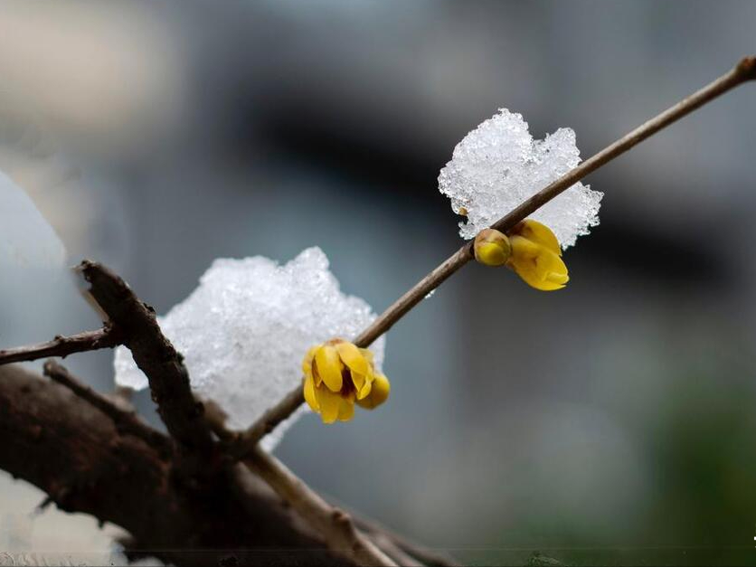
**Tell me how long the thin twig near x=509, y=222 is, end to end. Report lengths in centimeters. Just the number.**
11.8

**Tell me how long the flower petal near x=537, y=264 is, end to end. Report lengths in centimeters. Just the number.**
1.2

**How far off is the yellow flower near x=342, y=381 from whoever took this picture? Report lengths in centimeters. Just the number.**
21.6

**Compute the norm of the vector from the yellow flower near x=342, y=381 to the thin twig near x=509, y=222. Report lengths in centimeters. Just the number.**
4.6

